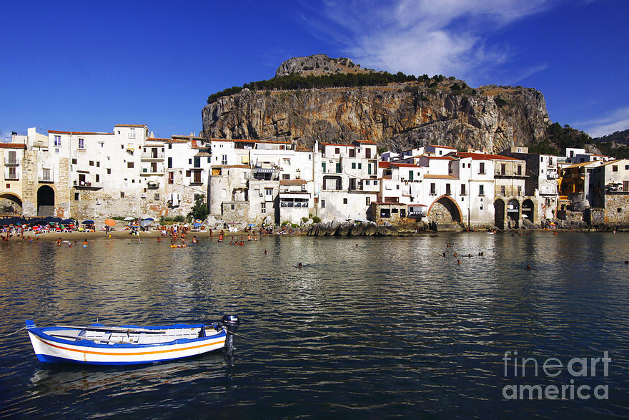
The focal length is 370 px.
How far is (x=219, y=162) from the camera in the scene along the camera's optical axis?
6814 centimetres

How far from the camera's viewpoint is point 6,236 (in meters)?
48.4

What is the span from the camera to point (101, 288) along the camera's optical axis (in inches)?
929

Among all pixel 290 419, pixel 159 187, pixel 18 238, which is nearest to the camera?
pixel 290 419

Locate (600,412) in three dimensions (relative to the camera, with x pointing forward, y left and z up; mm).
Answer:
(10544, -8019, -5682)

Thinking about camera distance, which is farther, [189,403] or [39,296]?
[39,296]

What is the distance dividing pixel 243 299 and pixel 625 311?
2041 cm

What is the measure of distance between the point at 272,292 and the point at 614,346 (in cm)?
1683

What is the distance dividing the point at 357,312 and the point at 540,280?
17.1 m

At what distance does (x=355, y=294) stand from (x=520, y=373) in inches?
439

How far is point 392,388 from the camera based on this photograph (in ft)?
37.8

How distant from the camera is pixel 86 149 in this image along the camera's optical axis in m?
64.6

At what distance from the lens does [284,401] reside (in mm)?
10774

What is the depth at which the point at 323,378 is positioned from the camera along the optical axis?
39.8 feet

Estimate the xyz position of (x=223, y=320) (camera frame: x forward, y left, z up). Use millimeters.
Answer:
(14663, 3582, -4354)

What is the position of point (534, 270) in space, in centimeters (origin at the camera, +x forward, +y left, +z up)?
(3174, -1860, -514)

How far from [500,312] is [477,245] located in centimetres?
3346

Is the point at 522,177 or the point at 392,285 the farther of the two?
the point at 522,177

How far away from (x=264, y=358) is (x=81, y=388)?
18.9ft

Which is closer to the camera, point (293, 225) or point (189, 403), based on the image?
point (189, 403)

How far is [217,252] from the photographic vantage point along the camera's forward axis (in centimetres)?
4175

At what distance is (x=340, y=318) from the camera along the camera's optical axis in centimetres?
1808

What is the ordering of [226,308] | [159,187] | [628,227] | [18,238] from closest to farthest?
1. [226,308]
2. [18,238]
3. [159,187]
4. [628,227]
